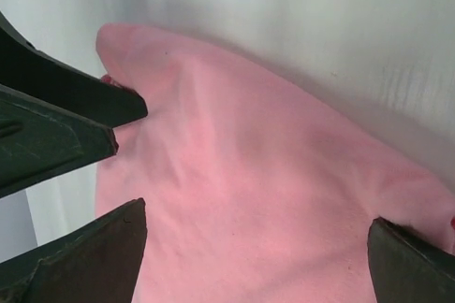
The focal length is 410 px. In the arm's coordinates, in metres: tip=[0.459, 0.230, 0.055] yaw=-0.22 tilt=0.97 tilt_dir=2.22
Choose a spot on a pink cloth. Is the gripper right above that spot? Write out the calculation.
Pink cloth: at (265, 180)
Where the gripper would land: (301, 205)
Gap right in the image ≈ -0.020 m
Gap up in the image ≈ 0.006 m
Image right, in the arm's axes = (cos(yaw), sin(yaw)) = (cos(-0.22), sin(-0.22)) = (0.976, -0.218)
Image up, in the arm's axes = (-sin(yaw), cos(yaw)) = (0.218, 0.976)
Move = gap right × image right + gap up × image up = -0.020 × (0.976, -0.218) + 0.006 × (0.218, 0.976) = (-0.018, 0.010) m
New position = tip + move = (0.459, 0.230) + (-0.018, 0.010) = (0.441, 0.240) m
Distance to move = √((-0.018)² + 0.010²) = 0.021 m
Lined up (within 0.02 m)? 0.021 ≥ 0.02, so no
